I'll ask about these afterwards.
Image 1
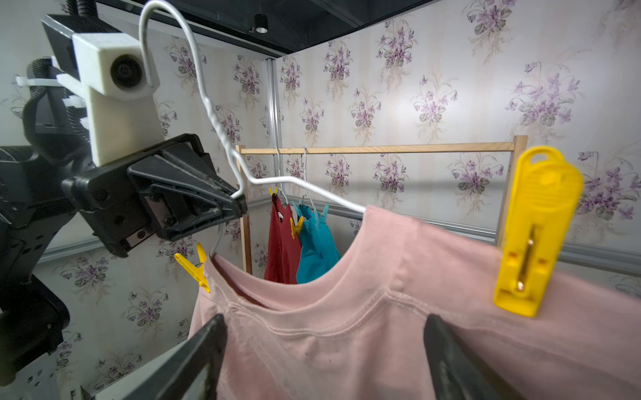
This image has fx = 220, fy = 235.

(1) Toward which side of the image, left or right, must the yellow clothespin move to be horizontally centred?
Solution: Left
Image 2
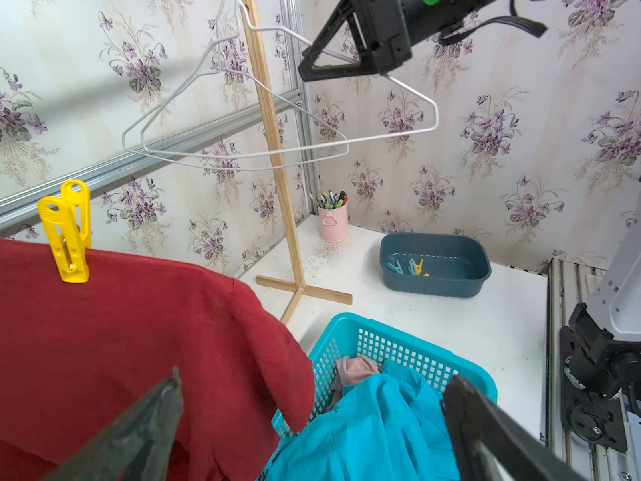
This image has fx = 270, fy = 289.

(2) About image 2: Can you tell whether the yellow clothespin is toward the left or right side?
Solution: Left
